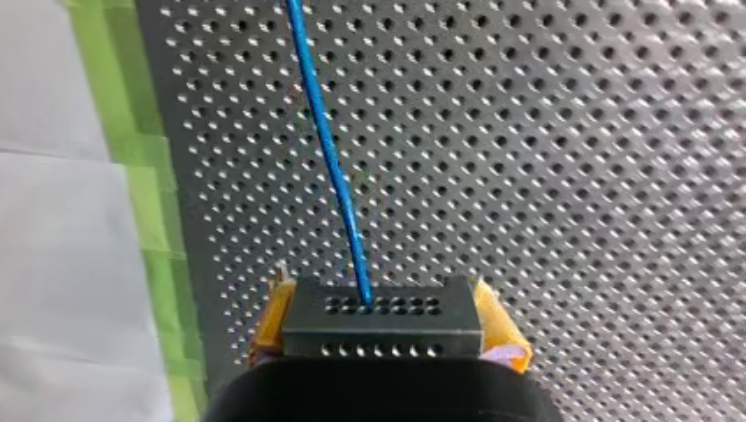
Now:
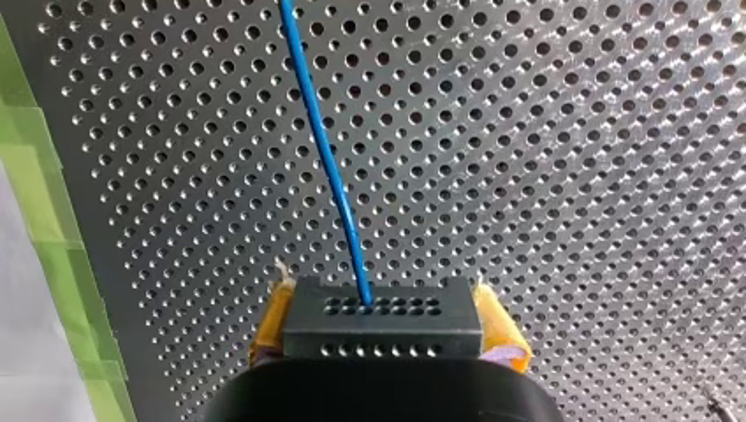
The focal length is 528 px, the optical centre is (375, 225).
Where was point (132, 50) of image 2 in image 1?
[250, 94]
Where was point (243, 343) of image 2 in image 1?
hidden
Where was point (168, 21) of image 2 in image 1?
[284, 73]
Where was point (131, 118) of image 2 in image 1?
[241, 151]
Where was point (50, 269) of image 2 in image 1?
[152, 275]
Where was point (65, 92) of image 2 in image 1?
[188, 125]
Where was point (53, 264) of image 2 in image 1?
[156, 271]
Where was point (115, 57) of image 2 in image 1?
[234, 99]
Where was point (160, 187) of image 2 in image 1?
[258, 212]
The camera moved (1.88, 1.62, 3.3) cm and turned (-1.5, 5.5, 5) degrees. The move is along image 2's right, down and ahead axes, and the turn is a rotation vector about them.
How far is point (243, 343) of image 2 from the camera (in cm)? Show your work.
In image 1: hidden, so can't triangulate
Estimated depth ≈ 46.6 cm
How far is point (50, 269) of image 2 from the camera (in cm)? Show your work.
In image 1: (152, 275)
Lens distortion: small
With the camera's turn undone = (152, 275) rotated by (1.5, -5.5, -5) degrees = (95, 285)
Parallax in x = 95 - 50 = 45 px
Pixels from centre = 95 - 375 = -280 px
Depth = (focal length * move right - pixels from centre * move ahead) / parallax = (528 * 1.88 - (-280) * 3.3) / 45 = (992.64 - (-924)) / 45 = 1916.64 / 45 = 42.6 cm
